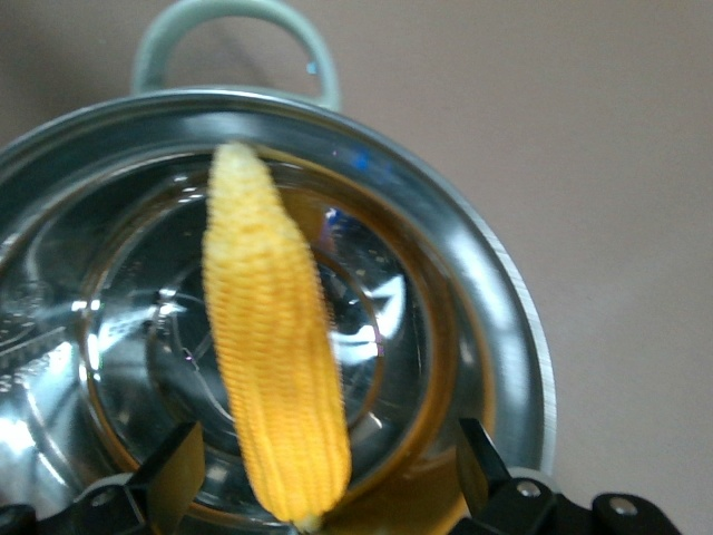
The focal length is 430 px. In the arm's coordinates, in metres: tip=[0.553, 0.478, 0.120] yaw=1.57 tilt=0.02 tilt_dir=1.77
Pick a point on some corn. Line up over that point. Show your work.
Corn: pixel (274, 368)
Going straight down, the gripper lands at: (333, 389)
Offset right in the image ≈ -0.025 m
Offset up in the image ≈ 0.015 m
Image right, in the arm's axes = (cos(yaw), sin(yaw)) = (cos(1.57), sin(1.57)) = (0.001, 1.000)
Image up, in the arm's axes = (-sin(yaw), cos(yaw)) = (-1.000, 0.001)
Move = offset right × image right + offset up × image up = -0.025 × (0.001, 1.000) + 0.015 × (-1.000, 0.001) = (-0.015, -0.025) m
Goal = tip + move = (0.553, 0.478) + (-0.015, -0.025) = (0.538, 0.453) m
Distance to move = √((-0.015)² + (-0.025)²) = 0.029 m
Lined up before moving (within 0.02 m)? 0.029 ≥ 0.02, so no
